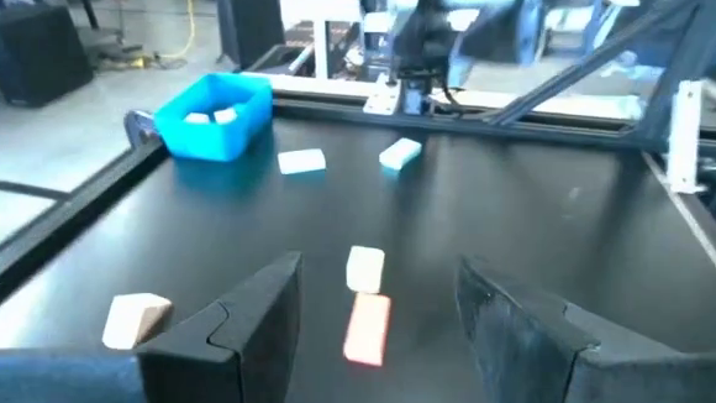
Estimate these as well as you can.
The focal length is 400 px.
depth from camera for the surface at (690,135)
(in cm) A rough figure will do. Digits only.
54
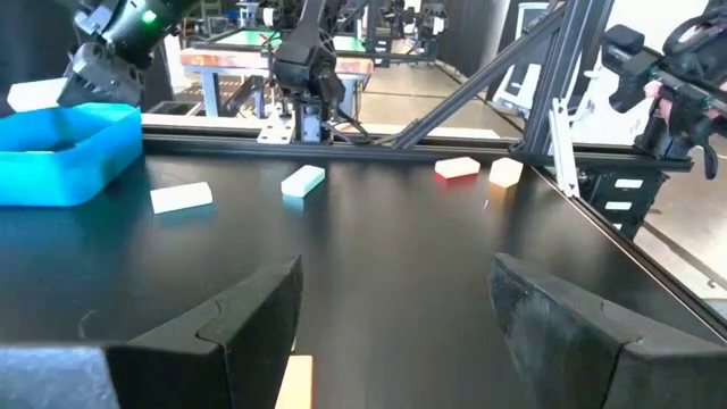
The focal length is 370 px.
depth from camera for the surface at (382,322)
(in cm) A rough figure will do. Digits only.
29
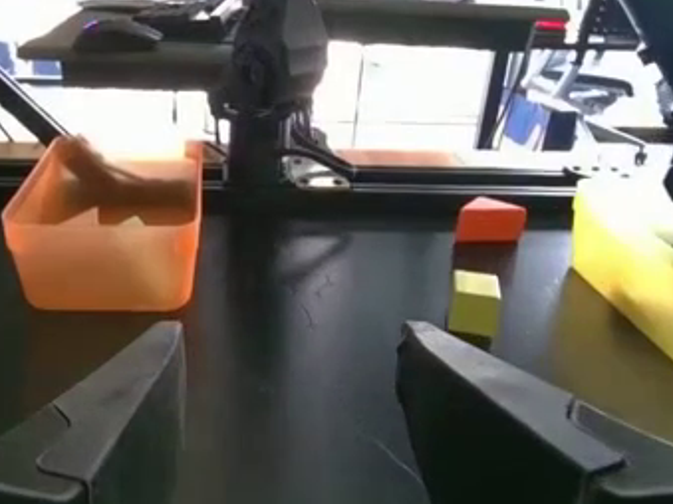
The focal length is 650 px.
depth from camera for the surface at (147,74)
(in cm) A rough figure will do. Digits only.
92
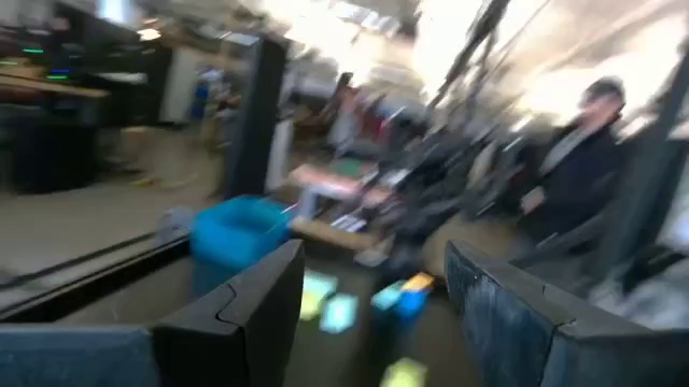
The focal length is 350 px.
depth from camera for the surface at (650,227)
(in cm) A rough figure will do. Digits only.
63
